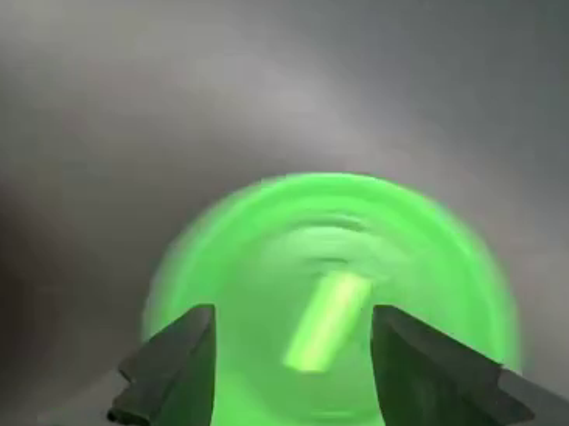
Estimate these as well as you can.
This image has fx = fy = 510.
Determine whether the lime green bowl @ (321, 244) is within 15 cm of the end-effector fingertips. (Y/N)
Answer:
Y
